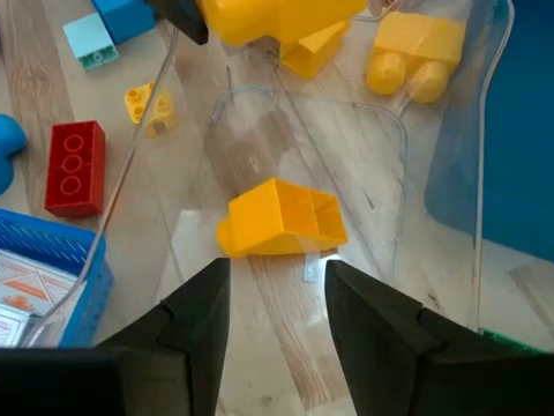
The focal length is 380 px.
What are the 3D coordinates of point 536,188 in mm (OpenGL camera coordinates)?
(182, 13, -280)

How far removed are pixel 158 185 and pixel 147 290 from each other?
0.248ft

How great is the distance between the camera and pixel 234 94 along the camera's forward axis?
297 millimetres

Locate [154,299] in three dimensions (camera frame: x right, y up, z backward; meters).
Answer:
(-0.080, -0.059, -0.236)

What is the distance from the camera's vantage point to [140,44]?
312 millimetres

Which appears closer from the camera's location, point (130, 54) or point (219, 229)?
point (219, 229)

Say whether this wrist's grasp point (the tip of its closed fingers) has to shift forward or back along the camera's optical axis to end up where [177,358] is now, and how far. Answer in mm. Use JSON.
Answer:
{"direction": "back", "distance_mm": 57}

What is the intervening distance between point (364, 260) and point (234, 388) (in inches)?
4.51

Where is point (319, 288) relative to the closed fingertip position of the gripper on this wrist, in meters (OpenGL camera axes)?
(0.026, -0.032, -0.135)

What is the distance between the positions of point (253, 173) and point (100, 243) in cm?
12.0

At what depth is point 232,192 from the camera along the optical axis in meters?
0.266

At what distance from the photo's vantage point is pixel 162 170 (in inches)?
10.62

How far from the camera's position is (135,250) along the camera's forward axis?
9.73 inches

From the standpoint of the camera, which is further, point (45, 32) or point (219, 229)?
point (45, 32)

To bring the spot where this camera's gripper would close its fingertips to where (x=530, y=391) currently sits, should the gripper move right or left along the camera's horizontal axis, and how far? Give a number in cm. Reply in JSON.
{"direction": "right", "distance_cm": 2.6}

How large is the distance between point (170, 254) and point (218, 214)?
0.141 feet

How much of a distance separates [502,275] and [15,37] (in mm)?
426

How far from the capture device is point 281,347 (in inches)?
9.05

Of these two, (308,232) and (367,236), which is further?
(367,236)

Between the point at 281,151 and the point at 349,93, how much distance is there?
7.6 cm

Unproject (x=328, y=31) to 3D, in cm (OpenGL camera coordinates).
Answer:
(3.8, 13.1, -28.4)

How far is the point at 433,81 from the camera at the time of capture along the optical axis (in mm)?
276

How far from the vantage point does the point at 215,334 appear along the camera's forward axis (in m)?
0.078

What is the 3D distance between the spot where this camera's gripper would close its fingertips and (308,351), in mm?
139

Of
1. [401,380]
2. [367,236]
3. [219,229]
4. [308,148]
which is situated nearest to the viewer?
[401,380]

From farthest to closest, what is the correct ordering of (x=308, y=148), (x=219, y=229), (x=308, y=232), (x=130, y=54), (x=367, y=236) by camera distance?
(x=130, y=54), (x=308, y=148), (x=367, y=236), (x=219, y=229), (x=308, y=232)

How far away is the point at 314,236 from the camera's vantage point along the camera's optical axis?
216 mm
